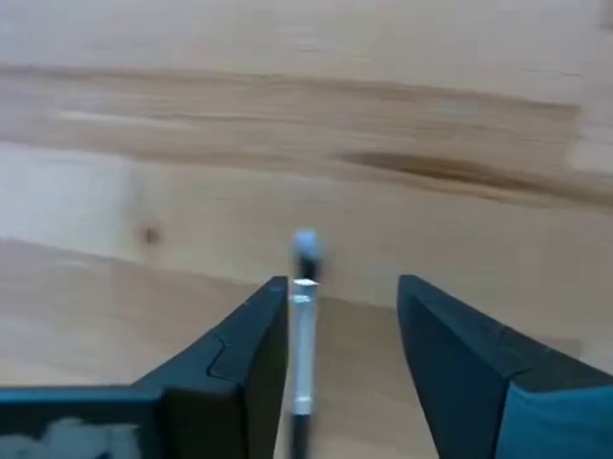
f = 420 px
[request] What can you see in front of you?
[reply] I can see my two dark gripper fingers, a slim pen-like object and a wooden surface.
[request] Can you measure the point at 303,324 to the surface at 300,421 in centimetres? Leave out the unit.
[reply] 3.5
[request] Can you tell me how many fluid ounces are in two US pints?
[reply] 32 fluid ounces
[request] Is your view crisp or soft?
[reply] It is soft and rather blurry, though bright enough to make things out.
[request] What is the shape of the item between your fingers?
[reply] Long, thin and straight
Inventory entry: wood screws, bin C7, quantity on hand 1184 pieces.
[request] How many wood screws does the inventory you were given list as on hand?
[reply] 1184 pieces
